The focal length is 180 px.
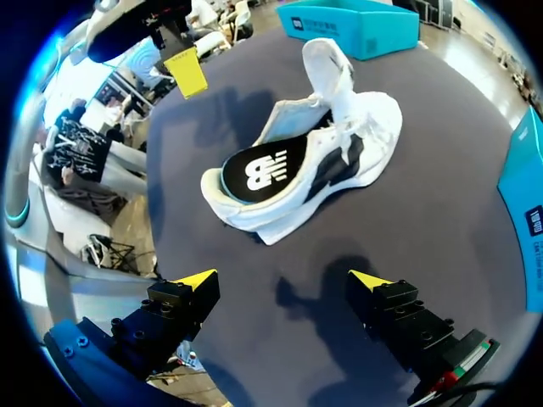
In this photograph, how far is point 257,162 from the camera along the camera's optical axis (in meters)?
0.176

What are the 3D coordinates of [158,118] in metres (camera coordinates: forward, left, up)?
(0.509, 0.495, 0.357)

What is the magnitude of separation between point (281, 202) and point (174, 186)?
0.297 m

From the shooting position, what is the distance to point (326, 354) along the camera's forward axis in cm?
17.5

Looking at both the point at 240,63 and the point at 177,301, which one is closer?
the point at 177,301

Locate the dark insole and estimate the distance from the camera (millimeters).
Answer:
(259, 170), 175 millimeters

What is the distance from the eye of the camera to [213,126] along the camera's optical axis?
353 millimetres

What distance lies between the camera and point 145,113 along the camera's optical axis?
2.620 meters

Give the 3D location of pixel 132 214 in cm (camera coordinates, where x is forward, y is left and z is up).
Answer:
(167.5, 192.0, -7.2)

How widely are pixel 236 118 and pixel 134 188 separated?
4.608 feet

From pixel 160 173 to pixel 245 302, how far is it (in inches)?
14.77

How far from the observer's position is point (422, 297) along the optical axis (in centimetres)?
15.9

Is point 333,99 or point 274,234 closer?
point 333,99

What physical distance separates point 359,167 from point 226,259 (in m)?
0.225

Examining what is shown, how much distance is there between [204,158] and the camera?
12.97 inches

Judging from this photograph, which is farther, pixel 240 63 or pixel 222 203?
pixel 240 63

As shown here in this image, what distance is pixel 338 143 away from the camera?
15.6 cm

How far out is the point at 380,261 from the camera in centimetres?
19.2
